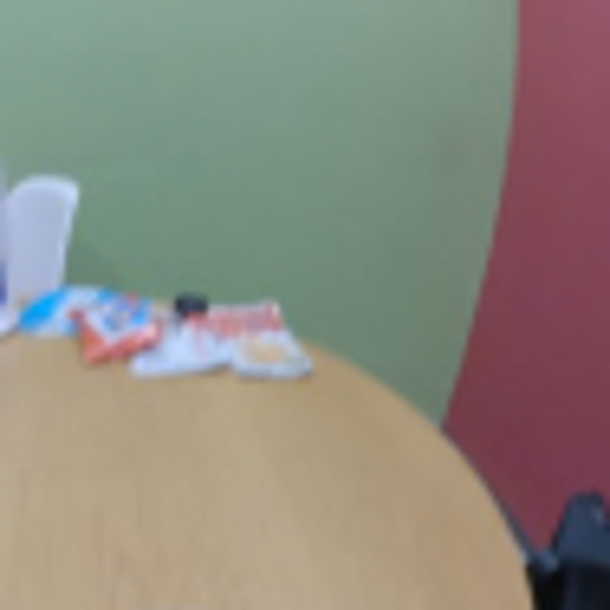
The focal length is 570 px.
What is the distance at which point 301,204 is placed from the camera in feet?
4.900

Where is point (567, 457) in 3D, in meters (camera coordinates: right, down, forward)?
(0.738, 0.349, 1.398)

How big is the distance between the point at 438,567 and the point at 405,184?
133.0 centimetres

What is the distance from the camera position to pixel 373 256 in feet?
5.314

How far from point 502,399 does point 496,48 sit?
1068mm

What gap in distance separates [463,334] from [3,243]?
1.540 m

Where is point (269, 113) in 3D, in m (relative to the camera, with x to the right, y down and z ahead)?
(-0.063, -0.487, 1.378)

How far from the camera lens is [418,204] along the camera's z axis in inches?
63.15

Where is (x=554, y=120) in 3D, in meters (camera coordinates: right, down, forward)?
(0.734, -0.569, 1.431)

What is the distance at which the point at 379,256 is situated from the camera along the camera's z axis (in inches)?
63.92

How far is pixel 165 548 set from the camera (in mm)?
328

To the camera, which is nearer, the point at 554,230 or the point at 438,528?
the point at 438,528

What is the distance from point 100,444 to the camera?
0.419m

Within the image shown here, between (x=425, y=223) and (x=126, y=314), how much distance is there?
1198 millimetres

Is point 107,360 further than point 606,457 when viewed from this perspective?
No

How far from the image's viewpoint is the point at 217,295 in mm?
1508

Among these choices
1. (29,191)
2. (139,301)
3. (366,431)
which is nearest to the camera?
(366,431)

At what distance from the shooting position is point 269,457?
1.461ft

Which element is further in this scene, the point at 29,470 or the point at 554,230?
the point at 554,230

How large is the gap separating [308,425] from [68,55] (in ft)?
3.594

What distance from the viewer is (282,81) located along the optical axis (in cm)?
135.7

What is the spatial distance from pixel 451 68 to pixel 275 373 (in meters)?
1.281

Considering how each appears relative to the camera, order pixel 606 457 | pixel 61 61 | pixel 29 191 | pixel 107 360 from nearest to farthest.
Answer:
pixel 107 360
pixel 29 191
pixel 61 61
pixel 606 457
